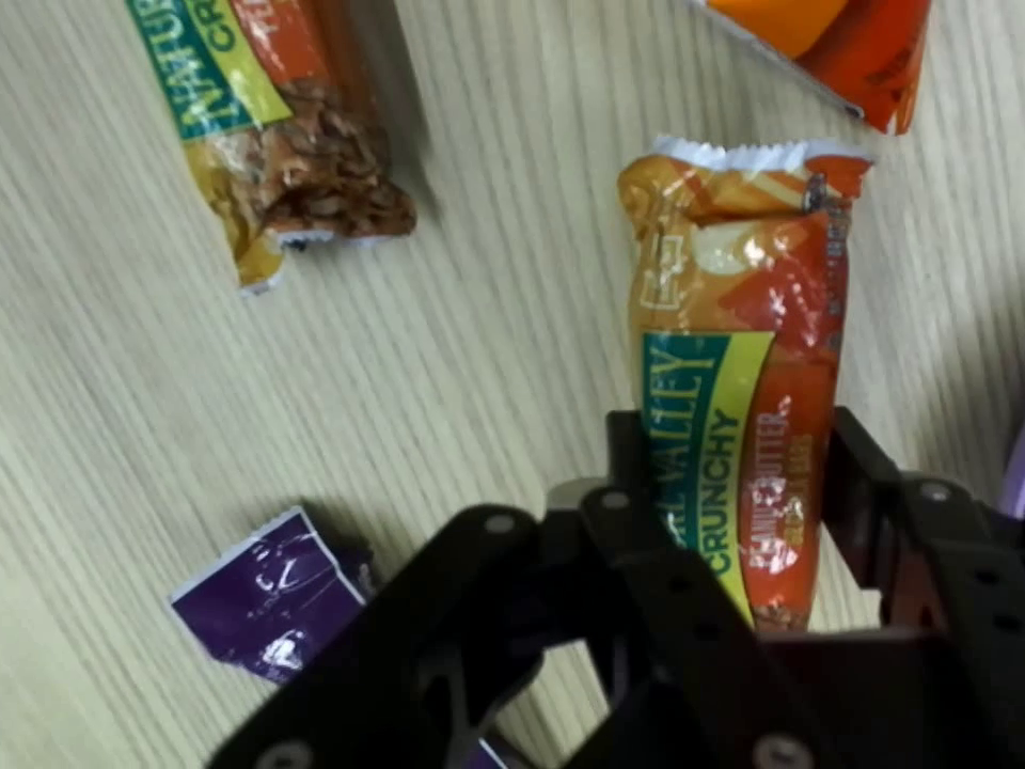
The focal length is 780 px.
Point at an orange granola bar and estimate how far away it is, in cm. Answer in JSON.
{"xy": [724, 288], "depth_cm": 14.6}
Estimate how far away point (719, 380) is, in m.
0.151
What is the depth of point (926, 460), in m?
0.212
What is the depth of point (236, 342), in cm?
20.7
